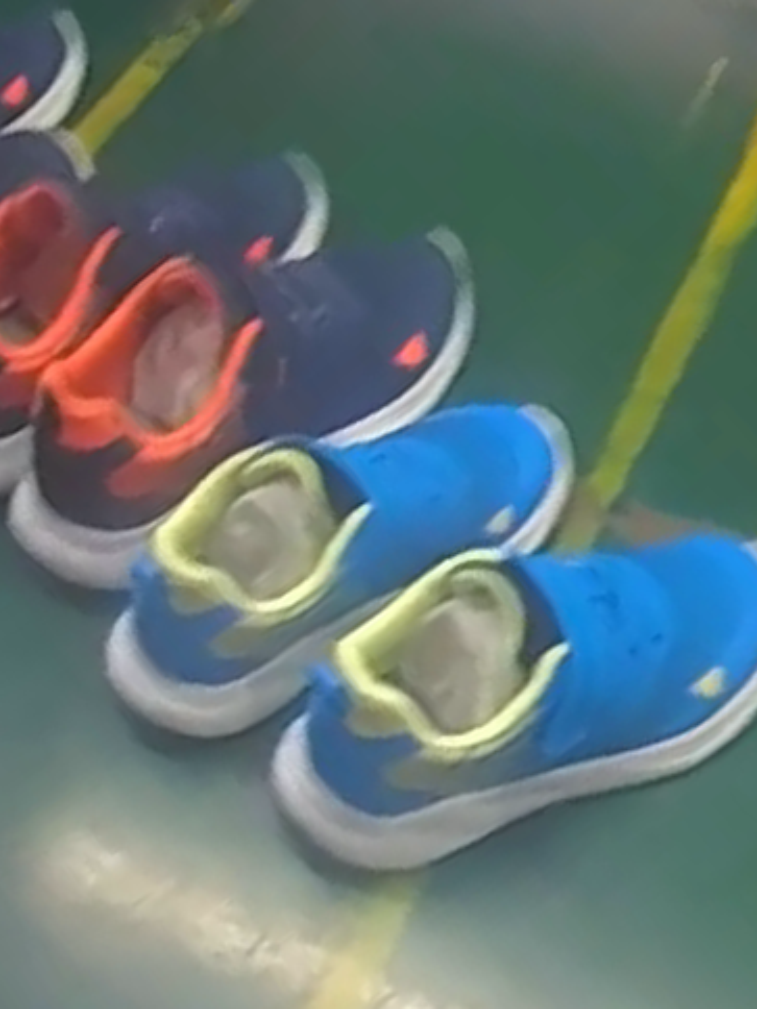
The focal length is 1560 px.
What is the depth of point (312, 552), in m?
0.613
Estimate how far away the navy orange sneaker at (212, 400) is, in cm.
70.4
